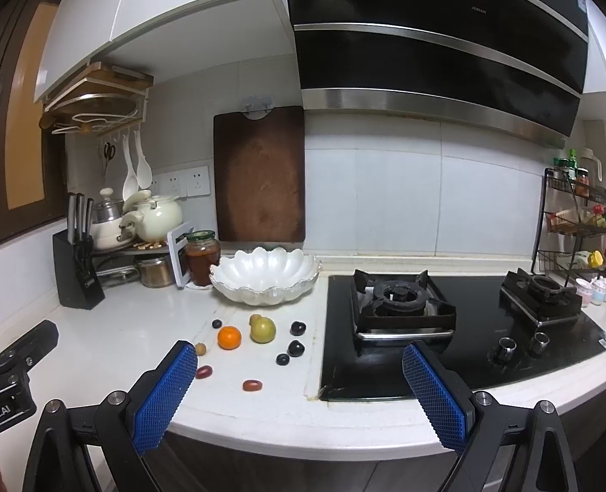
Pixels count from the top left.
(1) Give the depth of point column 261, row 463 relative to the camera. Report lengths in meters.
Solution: About 0.288 meters.
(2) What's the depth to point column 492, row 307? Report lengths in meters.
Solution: Roughly 0.511 meters.
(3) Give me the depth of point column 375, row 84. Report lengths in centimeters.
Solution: Its depth is about 52.4 centimeters.
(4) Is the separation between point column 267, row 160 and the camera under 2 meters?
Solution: Yes.
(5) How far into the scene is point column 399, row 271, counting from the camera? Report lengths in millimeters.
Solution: The depth is 766 millimeters.
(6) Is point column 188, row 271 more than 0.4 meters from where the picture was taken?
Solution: Yes.
